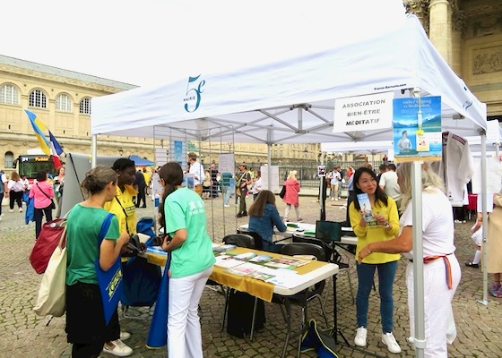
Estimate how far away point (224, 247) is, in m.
4.273
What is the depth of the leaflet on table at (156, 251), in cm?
394.3
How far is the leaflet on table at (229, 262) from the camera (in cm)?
352.4
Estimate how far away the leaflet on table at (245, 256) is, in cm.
375.5
